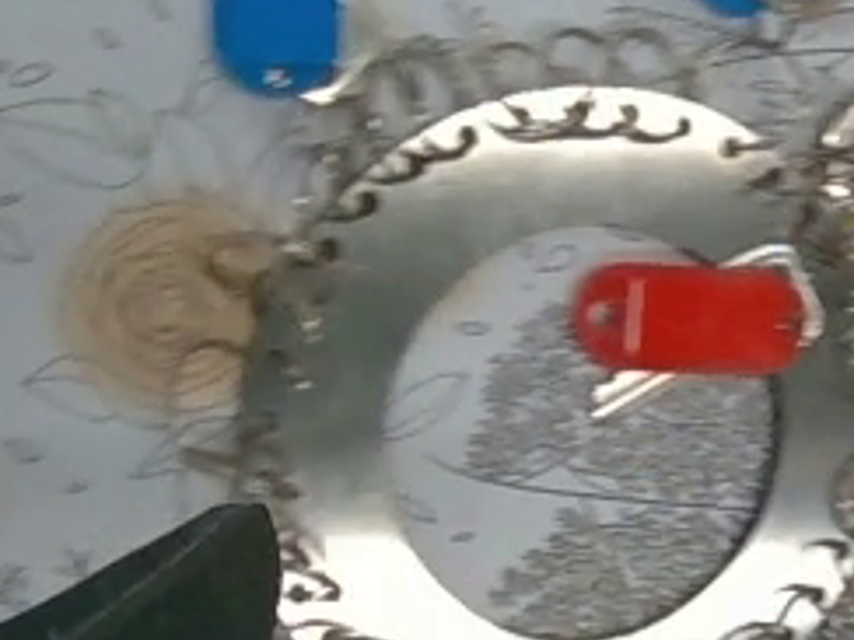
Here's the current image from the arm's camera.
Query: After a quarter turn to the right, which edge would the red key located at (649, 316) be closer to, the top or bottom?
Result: bottom
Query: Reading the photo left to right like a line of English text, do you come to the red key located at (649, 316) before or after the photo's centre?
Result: after
